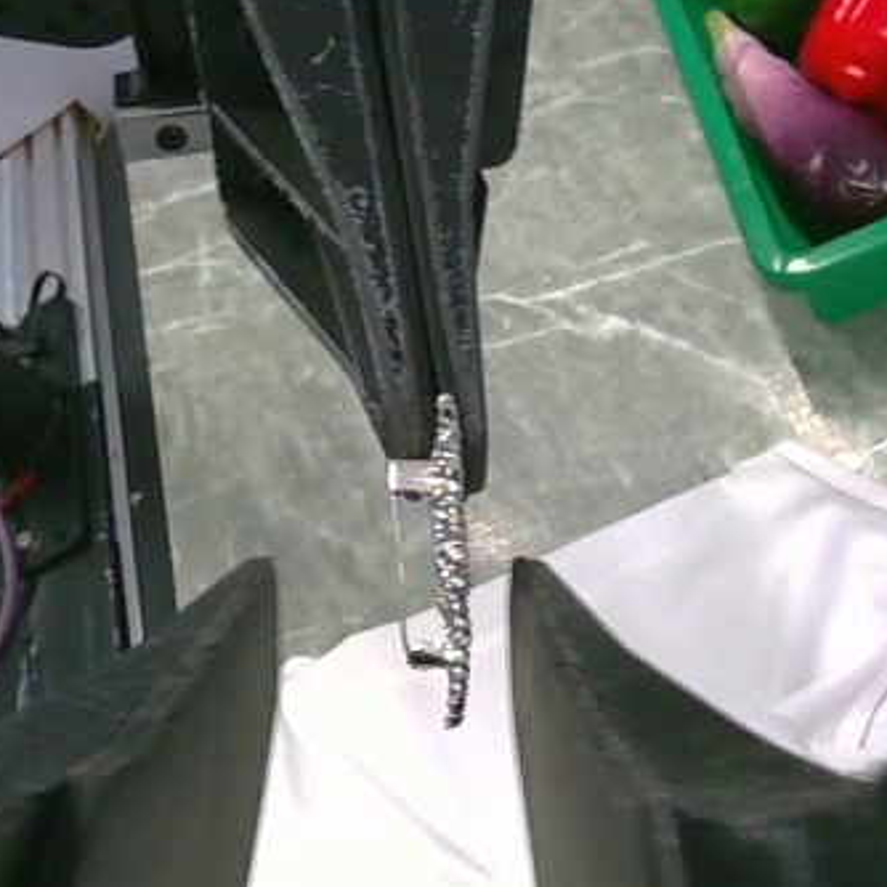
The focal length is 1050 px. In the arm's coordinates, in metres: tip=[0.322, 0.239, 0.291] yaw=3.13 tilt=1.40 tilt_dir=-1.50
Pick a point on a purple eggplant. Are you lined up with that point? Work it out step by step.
Purple eggplant: at (845, 165)
Where the gripper would land, going straight down: (770, 847)
Offset right in the picture ~ 0.075 m
Offset up in the picture ~ 0.245 m
Picture right, in the arm's axes = (cos(yaw), sin(yaw)) = (cos(3.13), sin(3.13)) = (-1.000, 0.012)
Picture up, in the arm's axes = (-sin(yaw), cos(yaw)) = (-0.012, -1.000)
Move = offset right * picture right + offset up * picture up = 0.075 * (-1.000, 0.012) + 0.245 * (-0.012, -1.000) = (-0.078, -0.244) m
Target = tip + move = (0.322, 0.239) + (-0.078, -0.244) = (0.244, -0.005) m
Length of the move = sqrt((-0.078)**2 + (-0.244)**2) = 0.256 m
Lined up (within 0.02 m)? 0.256 >= 0.02, so no
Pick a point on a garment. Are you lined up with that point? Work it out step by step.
Garment: at (798, 590)
Where the gripper would land, going straight down: (770, 847)
Offset right in the picture ~ 0.024 m
Offset up in the picture ~ 0.089 m
Picture right, in the arm's axes = (cos(yaw), sin(yaw)) = (cos(3.13), sin(3.13)) = (-1.000, 0.012)
Picture up, in the arm's axes = (-sin(yaw), cos(yaw)) = (-0.012, -1.000)
Move = offset right * picture right + offset up * picture up = 0.024 * (-1.000, 0.012) + 0.089 * (-0.012, -1.000) = (-0.025, -0.089) m
Target = tip + move = (0.322, 0.239) + (-0.025, -0.089) = (0.297, 0.150) m
Length of the move = sqrt((-0.025)**2 + (-0.089)**2) = 0.092 m
Lined up (within 0.02 m)? 0.092 >= 0.02, so no
